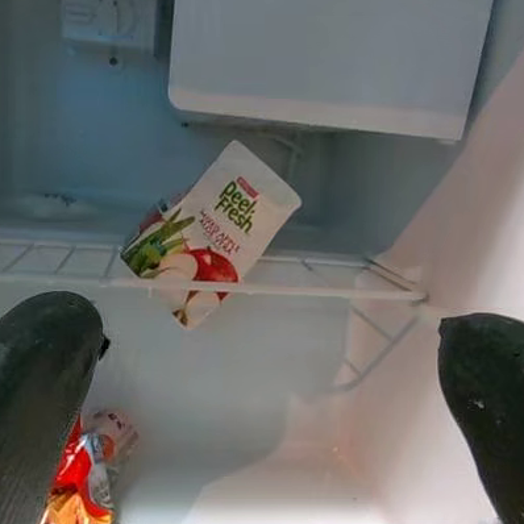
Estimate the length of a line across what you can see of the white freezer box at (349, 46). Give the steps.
True span ≈ 17.5 cm
Opposite edges: (173, 33), (481, 57)
Apparent span = sqrt((481 - 173)^2 + (57 - 33)^2) = 309 px
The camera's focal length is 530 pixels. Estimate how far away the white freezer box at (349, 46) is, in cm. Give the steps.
Distance = focal length * true span / apparent span = 530 * 17.5 / 309 = 30.0 cm
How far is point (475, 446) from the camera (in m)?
0.089
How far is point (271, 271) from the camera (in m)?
0.387
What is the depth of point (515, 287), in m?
0.274
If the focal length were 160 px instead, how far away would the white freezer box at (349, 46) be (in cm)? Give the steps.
Distance = focal length * true span / apparent span = 160 * 17.5 / 309 = 9.1 cm
